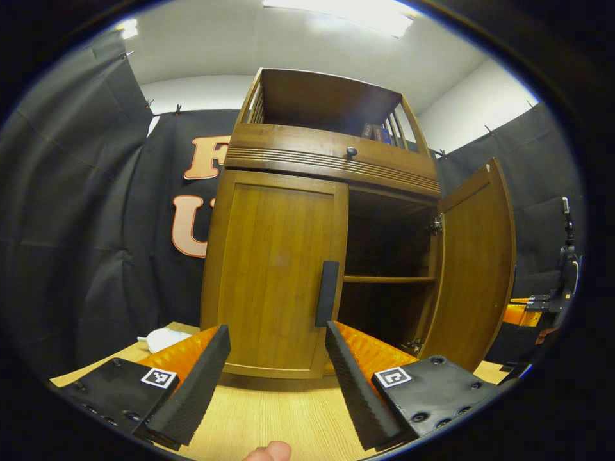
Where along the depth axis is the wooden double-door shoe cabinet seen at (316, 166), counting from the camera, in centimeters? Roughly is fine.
About 43 centimeters.
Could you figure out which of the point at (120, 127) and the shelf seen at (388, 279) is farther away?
It would be the point at (120, 127).
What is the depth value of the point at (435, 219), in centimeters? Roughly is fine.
The point at (435, 219) sits about 47 centimeters away.
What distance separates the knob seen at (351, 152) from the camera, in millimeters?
Maybe 439 millimeters.
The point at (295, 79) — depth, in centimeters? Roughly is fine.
60 centimeters or so.
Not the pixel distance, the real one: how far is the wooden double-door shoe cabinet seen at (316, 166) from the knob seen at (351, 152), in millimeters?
Around 94 millimeters.
